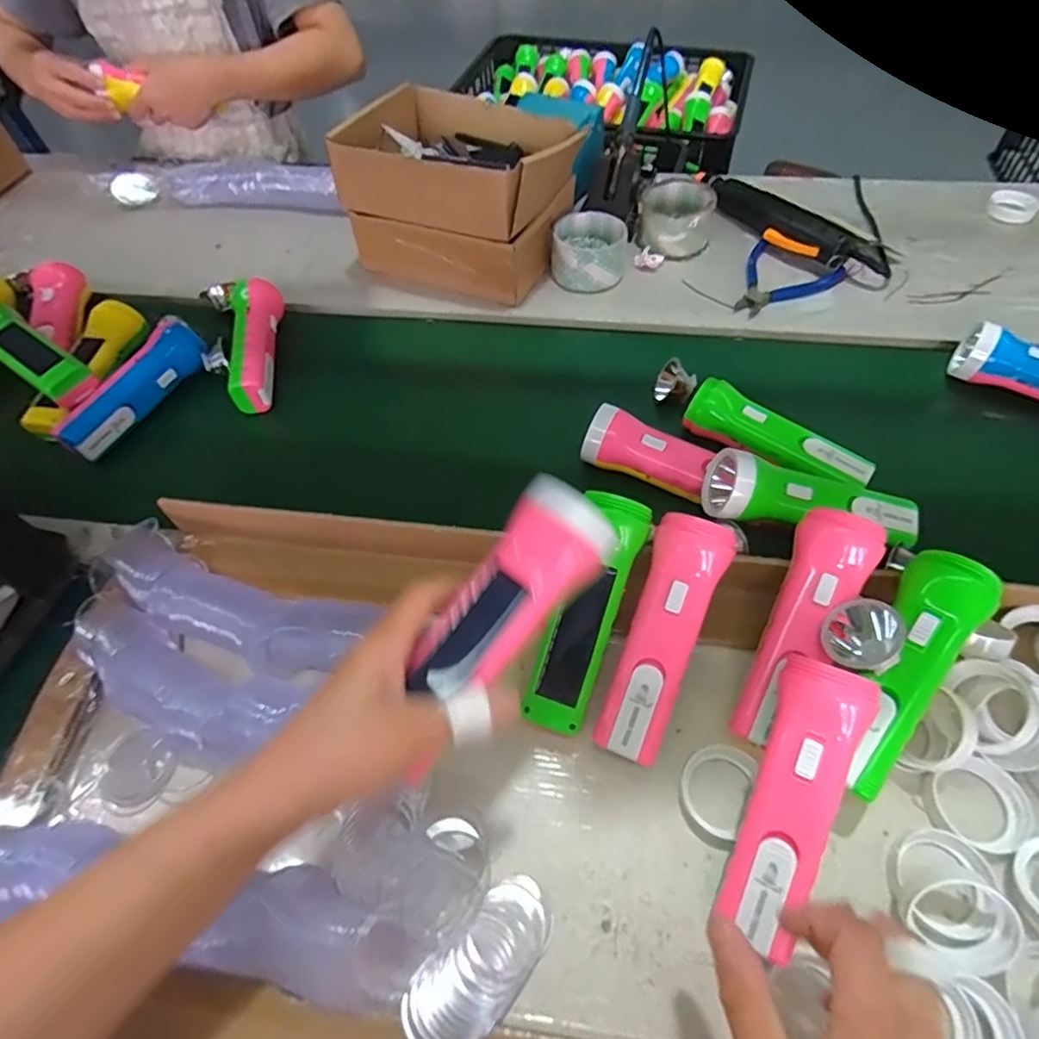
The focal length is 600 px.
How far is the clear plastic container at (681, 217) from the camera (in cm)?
71.1
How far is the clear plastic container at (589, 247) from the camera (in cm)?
68.2
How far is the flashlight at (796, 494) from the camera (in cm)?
45.7
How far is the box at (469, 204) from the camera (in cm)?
67.8
